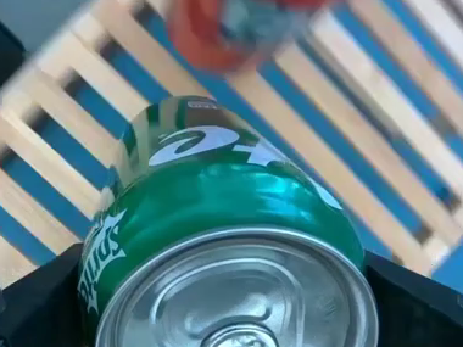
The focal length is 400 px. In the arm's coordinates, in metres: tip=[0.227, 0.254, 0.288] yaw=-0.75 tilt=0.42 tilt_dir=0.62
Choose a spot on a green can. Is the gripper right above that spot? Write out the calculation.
Green can: pixel (221, 278)
Spot straight below the gripper: (218, 265)
Gap right in the picture: about -0.005 m
Gap up in the picture: about 0.001 m
Picture right, in the arm's axes = (cos(yaw), sin(yaw)) = (cos(-0.75), sin(-0.75)) = (0.732, -0.682)
Picture up, in the arm's axes = (-sin(yaw), cos(yaw)) = (0.682, 0.732)
Move = gap right * picture right + gap up * picture up = -0.005 * (0.732, -0.682) + 0.001 * (0.682, 0.732) = (-0.003, 0.004) m
New position = tip + move = (0.227, 0.254) + (-0.003, 0.004) = (0.224, 0.258) m
Length of the move = sqrt((-0.003)^2 + 0.004^2) = 0.005 m
Lined up (within 0.02 m)? 0.005 < 0.02, so yes
